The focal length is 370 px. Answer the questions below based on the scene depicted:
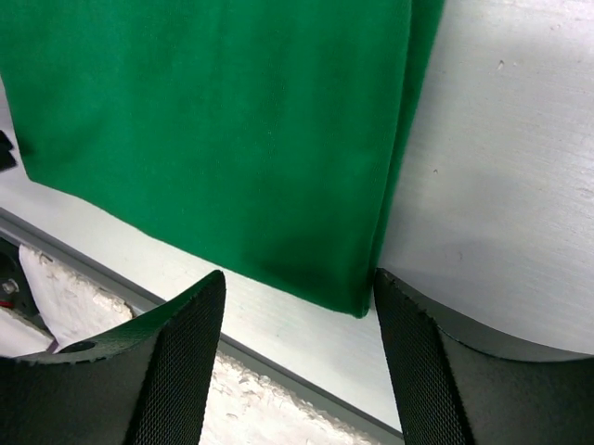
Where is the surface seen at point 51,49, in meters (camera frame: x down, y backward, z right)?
(-0.083, -0.167, -0.117)

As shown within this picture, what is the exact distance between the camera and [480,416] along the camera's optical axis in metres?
0.064

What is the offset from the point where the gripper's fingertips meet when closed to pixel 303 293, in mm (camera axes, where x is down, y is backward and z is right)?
(11, -16, 1)

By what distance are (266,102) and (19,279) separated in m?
0.299

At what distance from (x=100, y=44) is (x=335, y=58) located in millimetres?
106

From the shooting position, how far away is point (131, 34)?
0.143 m

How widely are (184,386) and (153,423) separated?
19mm

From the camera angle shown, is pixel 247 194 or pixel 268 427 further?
pixel 268 427

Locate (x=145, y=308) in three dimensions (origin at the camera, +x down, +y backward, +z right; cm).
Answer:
(5.3, -24.2, -10.6)

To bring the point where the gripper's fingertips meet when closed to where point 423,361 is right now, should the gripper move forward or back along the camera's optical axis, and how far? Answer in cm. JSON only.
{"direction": "back", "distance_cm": 5.5}

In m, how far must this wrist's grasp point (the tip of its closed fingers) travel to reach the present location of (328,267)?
0.011

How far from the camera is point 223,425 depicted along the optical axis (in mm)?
250

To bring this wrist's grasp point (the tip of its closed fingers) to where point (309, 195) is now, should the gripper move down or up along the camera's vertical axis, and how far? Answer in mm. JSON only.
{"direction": "up", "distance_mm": 31}

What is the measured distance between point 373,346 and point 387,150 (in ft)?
0.301

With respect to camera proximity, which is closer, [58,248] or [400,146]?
[400,146]

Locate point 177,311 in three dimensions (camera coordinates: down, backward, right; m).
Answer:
(0.023, -0.101, -0.035)

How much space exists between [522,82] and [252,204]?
4.07 inches

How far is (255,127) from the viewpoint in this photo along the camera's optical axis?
0.138 metres

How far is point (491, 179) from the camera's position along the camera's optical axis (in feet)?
0.377

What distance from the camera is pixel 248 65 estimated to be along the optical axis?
0.128 metres

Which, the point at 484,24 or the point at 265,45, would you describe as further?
the point at 265,45

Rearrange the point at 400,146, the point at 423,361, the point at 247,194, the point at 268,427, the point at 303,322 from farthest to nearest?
the point at 268,427 → the point at 303,322 → the point at 247,194 → the point at 400,146 → the point at 423,361

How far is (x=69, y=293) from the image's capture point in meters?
0.276

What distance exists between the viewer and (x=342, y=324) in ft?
0.556

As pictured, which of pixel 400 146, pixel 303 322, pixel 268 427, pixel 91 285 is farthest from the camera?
pixel 91 285

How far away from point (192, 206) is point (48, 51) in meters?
0.098

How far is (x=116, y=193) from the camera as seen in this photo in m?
0.191
